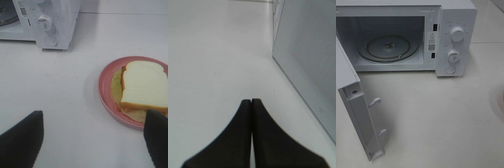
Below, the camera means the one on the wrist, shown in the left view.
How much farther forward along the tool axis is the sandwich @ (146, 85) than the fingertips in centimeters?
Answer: 25.9 cm.
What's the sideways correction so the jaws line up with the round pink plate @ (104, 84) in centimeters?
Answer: Right by 3.4 cm.
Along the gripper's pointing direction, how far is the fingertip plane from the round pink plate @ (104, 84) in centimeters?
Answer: 30.9 cm.
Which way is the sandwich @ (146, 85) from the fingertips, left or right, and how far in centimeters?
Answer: Right by 12.4 cm.
